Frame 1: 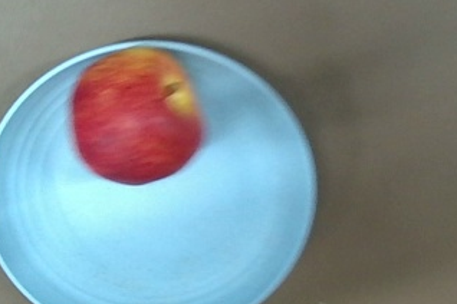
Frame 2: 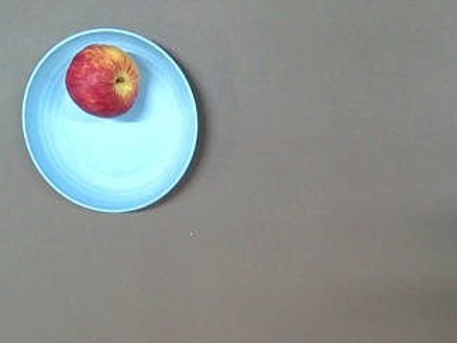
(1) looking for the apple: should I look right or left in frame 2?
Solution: left
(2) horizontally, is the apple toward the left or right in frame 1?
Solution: left
